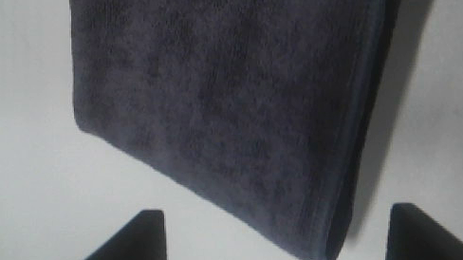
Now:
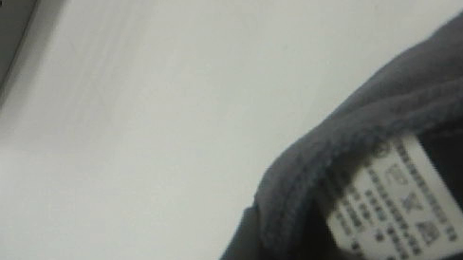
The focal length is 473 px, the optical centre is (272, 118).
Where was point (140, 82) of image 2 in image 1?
out of view
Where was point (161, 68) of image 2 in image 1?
out of view
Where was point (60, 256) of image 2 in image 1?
[39, 215]
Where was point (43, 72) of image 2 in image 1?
out of view
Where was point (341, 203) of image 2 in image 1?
moved
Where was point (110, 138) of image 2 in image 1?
[29, 62]
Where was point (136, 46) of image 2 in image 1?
out of view
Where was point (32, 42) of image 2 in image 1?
out of view
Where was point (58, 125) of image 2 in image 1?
out of view
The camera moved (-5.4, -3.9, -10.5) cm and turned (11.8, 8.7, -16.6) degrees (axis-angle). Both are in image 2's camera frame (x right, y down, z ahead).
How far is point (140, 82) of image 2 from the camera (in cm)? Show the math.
In image 1: out of view, so can't triangulate
Depth ≈ 36.6 cm
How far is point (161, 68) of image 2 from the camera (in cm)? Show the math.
In image 1: out of view, so can't triangulate
Depth ≈ 35.8 cm
